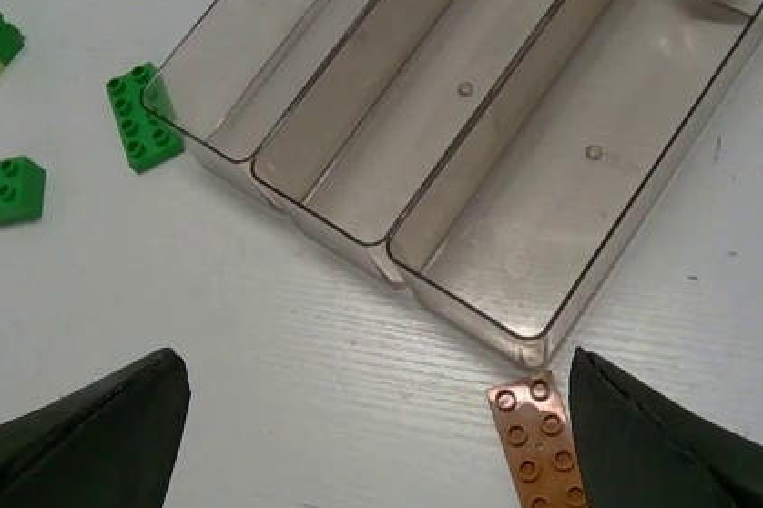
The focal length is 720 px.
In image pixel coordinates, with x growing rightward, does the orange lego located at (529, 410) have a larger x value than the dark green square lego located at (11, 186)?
yes
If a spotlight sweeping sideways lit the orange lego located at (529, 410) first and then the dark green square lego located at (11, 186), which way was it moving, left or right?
left
